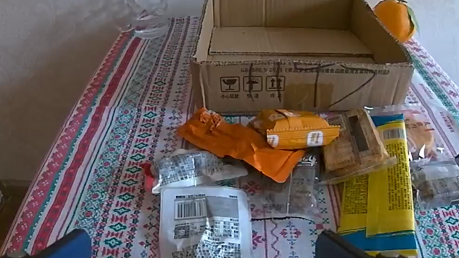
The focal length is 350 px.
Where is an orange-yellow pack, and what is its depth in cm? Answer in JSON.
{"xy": [289, 129], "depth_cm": 30.2}
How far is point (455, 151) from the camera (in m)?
0.33
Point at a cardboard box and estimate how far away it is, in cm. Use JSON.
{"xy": [271, 48], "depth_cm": 47.9}
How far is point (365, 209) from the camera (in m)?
0.27
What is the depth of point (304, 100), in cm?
36.9
